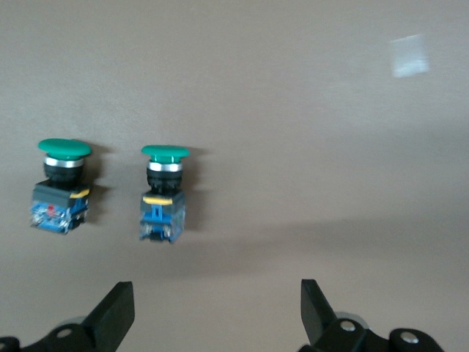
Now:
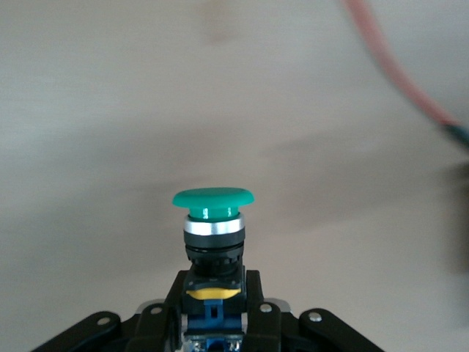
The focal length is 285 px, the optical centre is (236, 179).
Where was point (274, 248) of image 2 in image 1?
[416, 283]
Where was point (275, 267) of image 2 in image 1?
[412, 304]
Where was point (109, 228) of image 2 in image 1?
[259, 231]
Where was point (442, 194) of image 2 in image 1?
out of view
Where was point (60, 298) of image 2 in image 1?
[186, 293]
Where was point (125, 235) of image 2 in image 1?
[273, 240]
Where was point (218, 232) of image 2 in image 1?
moved
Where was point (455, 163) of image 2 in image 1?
out of view
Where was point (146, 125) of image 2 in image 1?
[326, 139]
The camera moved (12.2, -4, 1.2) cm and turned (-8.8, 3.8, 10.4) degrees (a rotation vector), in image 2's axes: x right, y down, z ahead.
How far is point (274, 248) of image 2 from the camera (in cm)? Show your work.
Match in image 1: (416, 283)
Lens distortion: small
Corrected for the turn = (416, 283) rotated by (8.8, -3.8, -10.4) degrees = (396, 203)
Shift in x = 396 - 274 = 122 px
Pixels from centre = 396 - 236 = 160 px
Depth = (focal length * move right - pixels from centre * move ahead) / shift = (285 * 12.2 - 160 * 1.2) / 122 = (3477 - 192) / 122 = 3285 / 122 = 26.9 cm
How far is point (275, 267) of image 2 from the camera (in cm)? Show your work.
Match in image 1: (412, 304)
Lens distortion: small
Corrected for the turn = (412, 304) rotated by (8.8, -3.8, -10.4) degrees = (394, 223)
Shift in x = 394 - 275 = 119 px
Pixels from centre = 394 - 236 = 158 px
Depth = (focal length * move right - pixels from centre * move ahead) / shift = (285 * 12.2 - 158 * 1.2) / 119 = (3477 - 189.6) / 119 = 3287.4 / 119 = 27.6 cm
